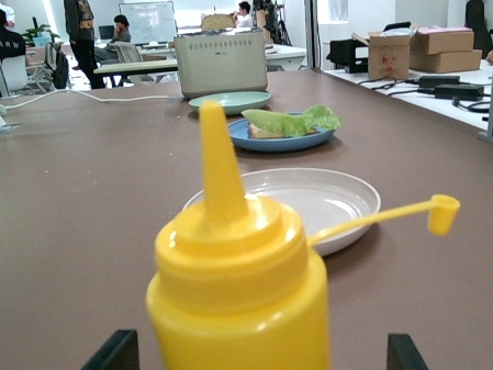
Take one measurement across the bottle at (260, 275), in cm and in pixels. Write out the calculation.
True size ~ 4.4 cm
Endpoints: (152, 281), (325, 272)
Size in the image = sqrt((325 - 152)**2 + (281 - 272)**2) = 173 px
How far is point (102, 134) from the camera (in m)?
0.874
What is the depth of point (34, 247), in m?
0.426
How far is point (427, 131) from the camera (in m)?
0.754
